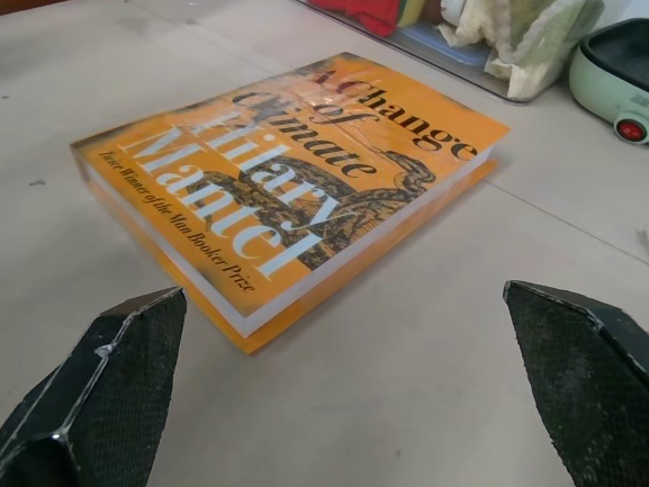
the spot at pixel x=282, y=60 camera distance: 0.40 m
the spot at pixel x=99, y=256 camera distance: 0.23 m
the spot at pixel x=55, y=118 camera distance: 0.30 m
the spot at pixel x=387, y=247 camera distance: 0.25 m
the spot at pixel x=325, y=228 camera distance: 0.22 m
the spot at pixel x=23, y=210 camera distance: 0.24 m
